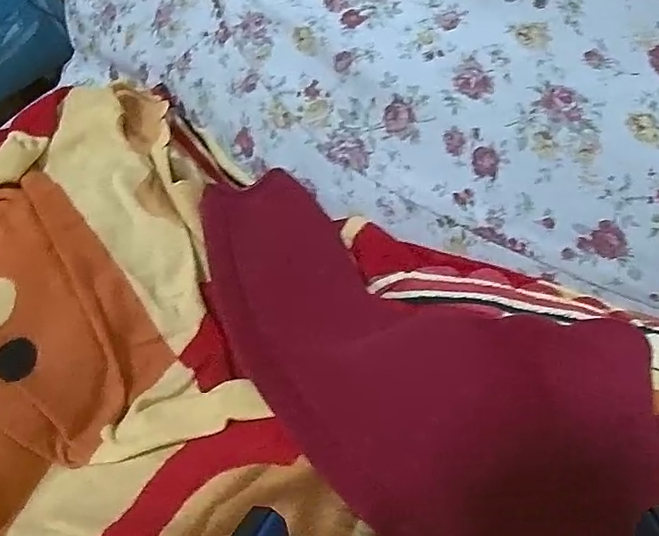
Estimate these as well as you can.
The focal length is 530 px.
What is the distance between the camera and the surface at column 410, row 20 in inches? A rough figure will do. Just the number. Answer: 14
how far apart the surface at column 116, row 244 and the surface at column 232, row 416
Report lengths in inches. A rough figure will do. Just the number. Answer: 6
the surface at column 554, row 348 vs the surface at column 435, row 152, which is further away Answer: surface at column 435, row 152
